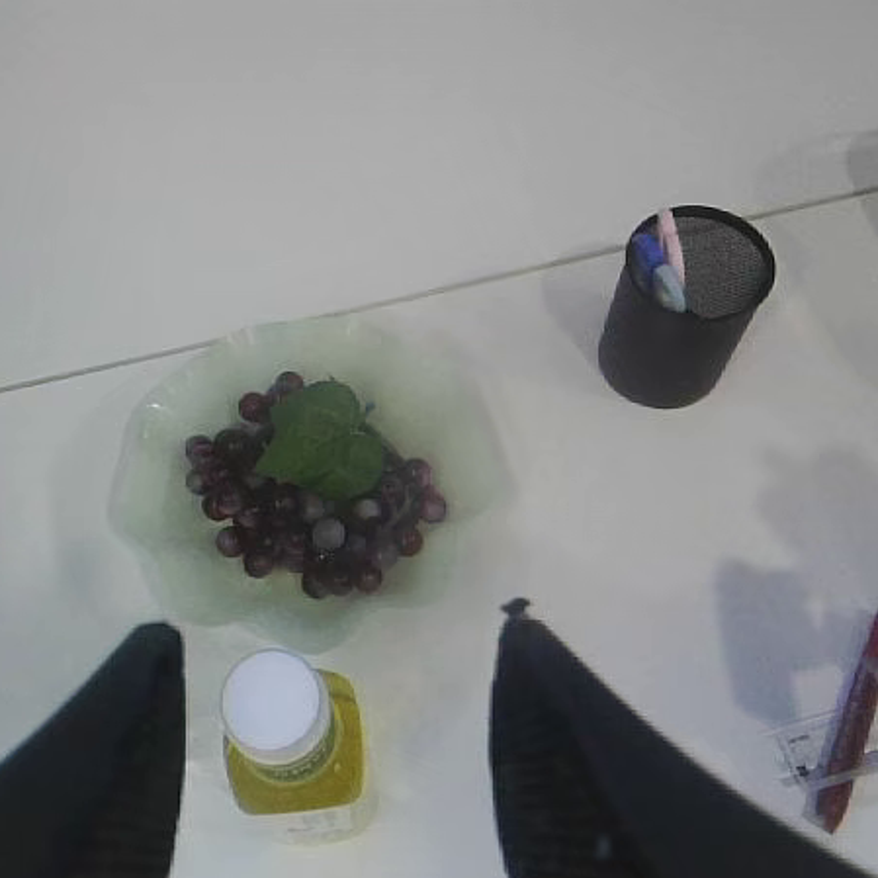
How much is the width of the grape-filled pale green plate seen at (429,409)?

I'd say 23.3 cm.

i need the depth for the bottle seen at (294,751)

That's 35.5 cm.

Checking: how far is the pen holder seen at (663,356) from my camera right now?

57.6 cm or so.

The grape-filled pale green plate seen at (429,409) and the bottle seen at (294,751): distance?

Close to 28.9 cm.

